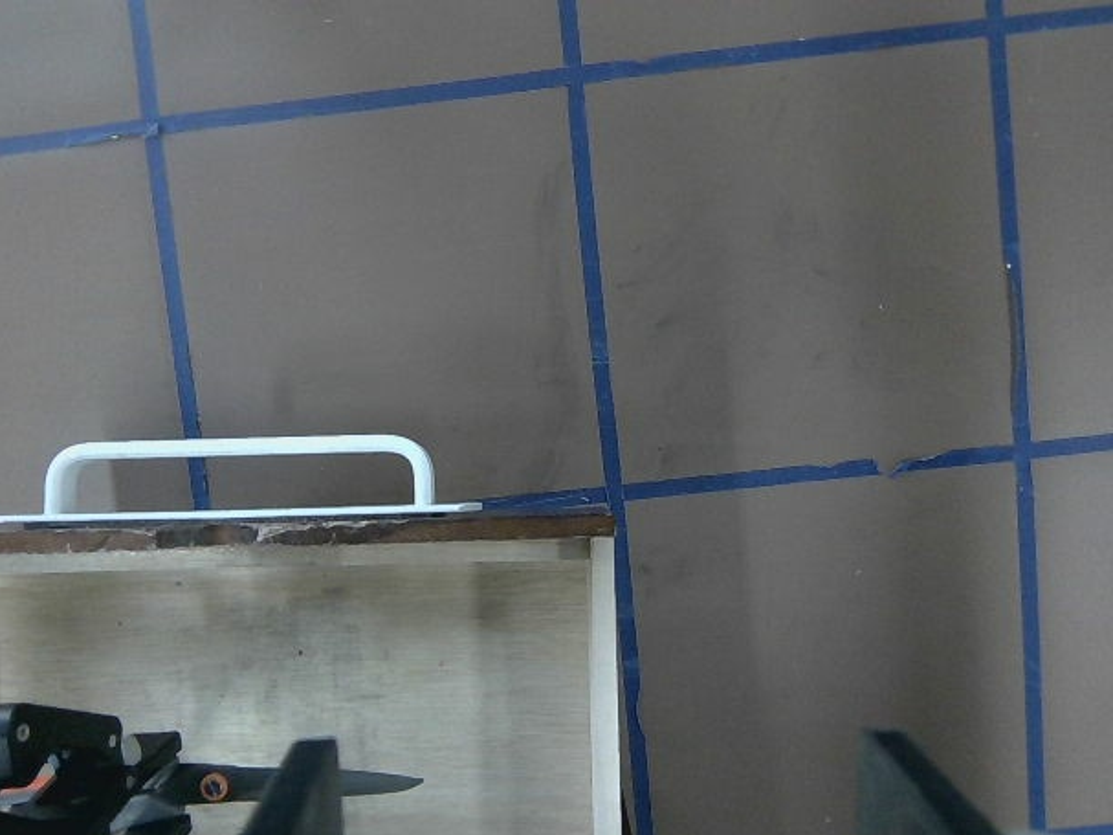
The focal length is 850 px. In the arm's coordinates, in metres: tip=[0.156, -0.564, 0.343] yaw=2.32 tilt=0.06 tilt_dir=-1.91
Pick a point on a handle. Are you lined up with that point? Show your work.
Handle: pixel (68, 463)
Where the gripper would land: (574, 564)
Offset right in the image ≈ -0.219 m
Offset up in the image ≈ 0.044 m
Image right, in the arm's axes = (cos(yaw), sin(yaw)) = (cos(2.32), sin(2.32)) = (-0.681, 0.732)
Image up, in the arm's axes = (-sin(yaw), cos(yaw)) = (-0.732, -0.681)
Move = offset right × image right + offset up × image up = -0.219 × (-0.681, 0.732) + 0.044 × (-0.732, -0.681) = (0.117, -0.190) m
Target = tip + move = (0.156, -0.564) + (0.117, -0.190) = (0.273, -0.754) m
Length of the move = √(0.117² + (-0.190)²) = 0.223 m
Lined up (within 0.02 m)? 0.223 ≥ 0.02, so no
